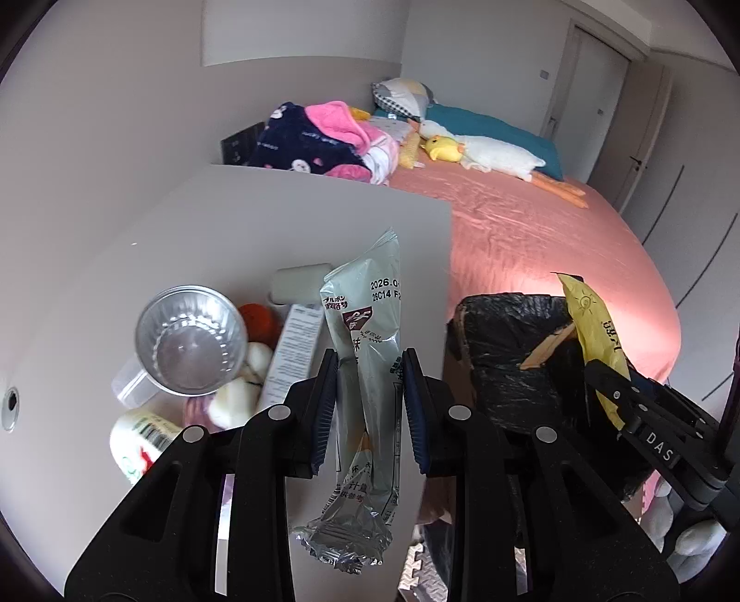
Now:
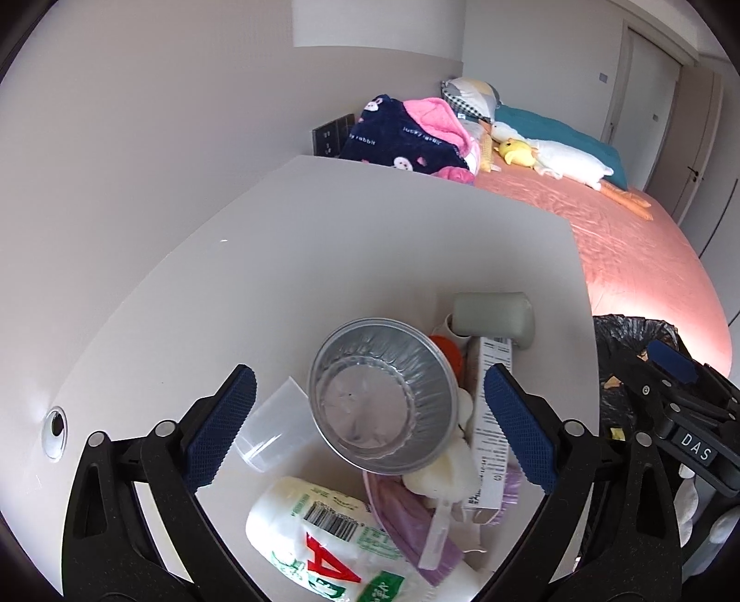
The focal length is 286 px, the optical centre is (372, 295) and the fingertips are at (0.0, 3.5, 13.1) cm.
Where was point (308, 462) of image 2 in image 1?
[164, 404]
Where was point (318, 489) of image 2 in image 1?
[156, 417]
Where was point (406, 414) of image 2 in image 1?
[218, 363]
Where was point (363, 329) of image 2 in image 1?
[180, 295]
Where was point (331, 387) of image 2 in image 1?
[168, 341]
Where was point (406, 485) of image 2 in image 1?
[206, 414]
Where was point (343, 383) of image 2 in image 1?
[177, 339]
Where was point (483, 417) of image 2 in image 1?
[277, 368]
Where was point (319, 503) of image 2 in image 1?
[152, 424]
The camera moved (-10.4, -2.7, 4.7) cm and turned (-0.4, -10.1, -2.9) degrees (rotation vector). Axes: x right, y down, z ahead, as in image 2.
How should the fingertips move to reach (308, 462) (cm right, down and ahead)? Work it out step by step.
Same point in image 1: (164, 404)
Lens distortion: too large to triangulate
Depth by eye ≈ 16.2 cm
Right of the camera ≈ -4.2 cm
Down from the camera ≈ 11.0 cm
Offset = (right, down, depth) - fingertips = (-4.2, 11.0, 16.2) - (0.0, 3.5, 13.1) = (-4.2, 7.5, 3.1) cm
Between the fingers? no
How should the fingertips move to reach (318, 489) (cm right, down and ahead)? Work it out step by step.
Same point in image 1: (156, 417)
Lens distortion: too large to triangulate
Depth by eye ≈ 13.0 cm
Right of the camera ≈ -3.0 cm
Down from the camera ≈ 10.8 cm
Offset = (right, down, depth) - fingertips = (-3.0, 10.8, 13.0) - (0.0, 3.5, 13.1) = (-3.0, 7.3, -0.1) cm
Between the fingers? no
